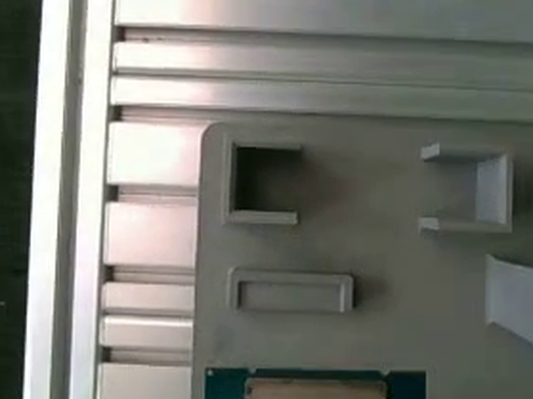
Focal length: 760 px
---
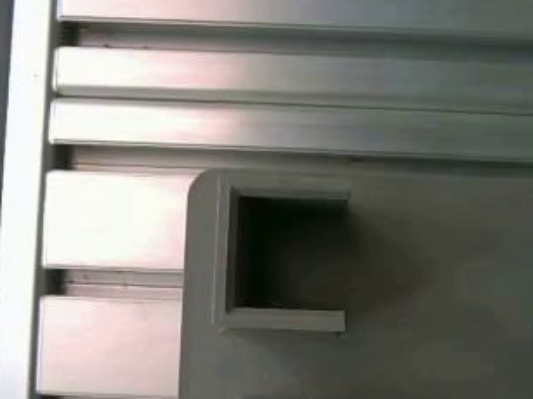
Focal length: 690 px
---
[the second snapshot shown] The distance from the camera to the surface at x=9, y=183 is 225 mm.
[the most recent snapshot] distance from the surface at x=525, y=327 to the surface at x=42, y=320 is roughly 151 mm
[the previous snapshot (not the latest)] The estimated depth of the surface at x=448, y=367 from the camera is 370 mm.
